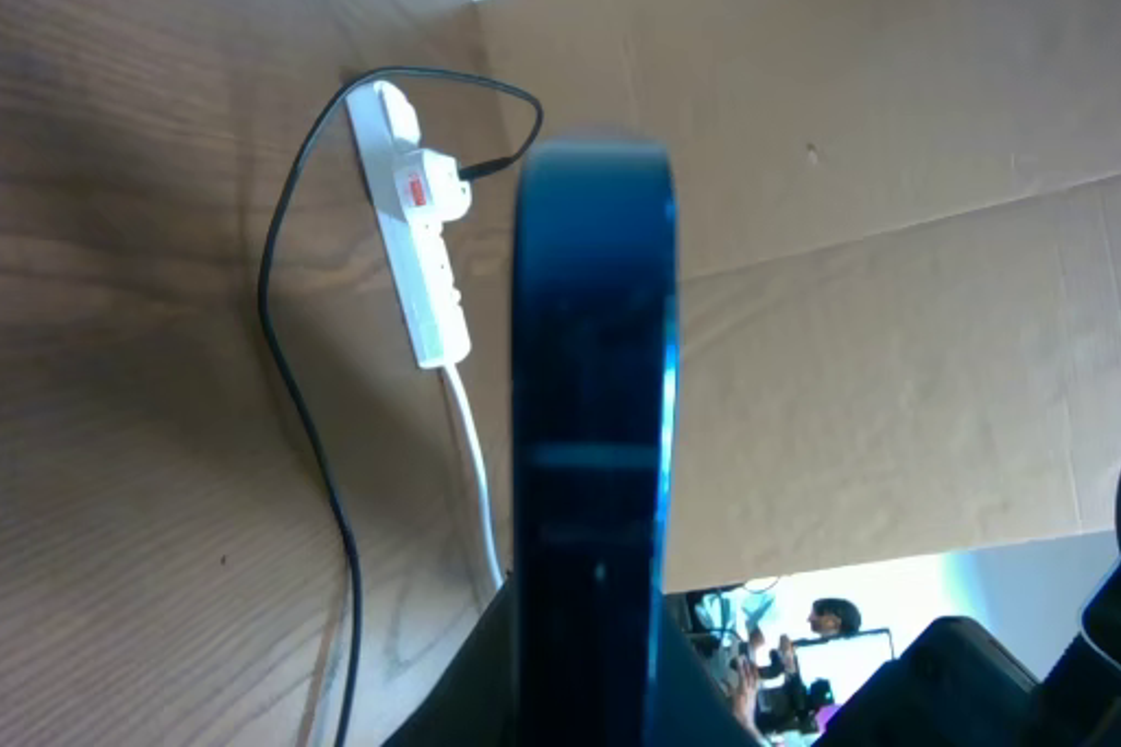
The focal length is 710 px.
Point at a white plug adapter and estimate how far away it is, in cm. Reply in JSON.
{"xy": [420, 197], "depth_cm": 48.4}
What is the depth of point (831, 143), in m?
0.837
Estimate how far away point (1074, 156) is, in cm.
77.6
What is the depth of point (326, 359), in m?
0.405
